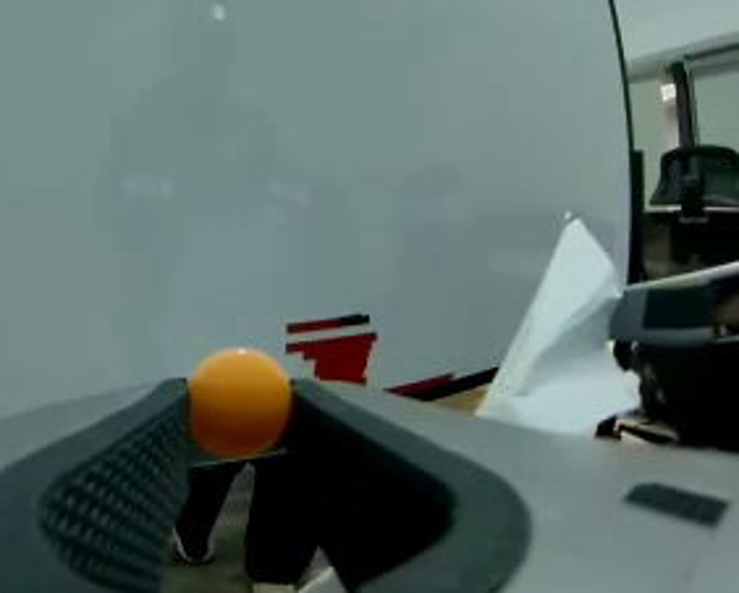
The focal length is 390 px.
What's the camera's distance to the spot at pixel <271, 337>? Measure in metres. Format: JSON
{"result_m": 0.387}
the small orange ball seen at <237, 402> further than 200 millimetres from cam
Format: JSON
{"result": false}
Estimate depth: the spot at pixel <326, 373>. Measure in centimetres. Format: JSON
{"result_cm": 43.0}
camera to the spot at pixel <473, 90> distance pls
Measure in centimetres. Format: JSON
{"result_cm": 46.2}
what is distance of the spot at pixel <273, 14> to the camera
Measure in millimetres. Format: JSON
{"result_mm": 309}
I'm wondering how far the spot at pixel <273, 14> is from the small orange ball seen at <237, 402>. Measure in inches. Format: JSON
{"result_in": 14.2}
